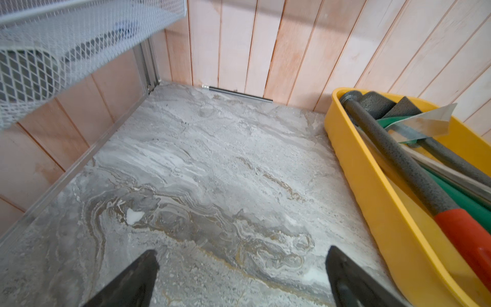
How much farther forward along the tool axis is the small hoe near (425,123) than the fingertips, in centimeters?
25.1cm along the approach axis.

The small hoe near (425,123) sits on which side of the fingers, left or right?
That's right.

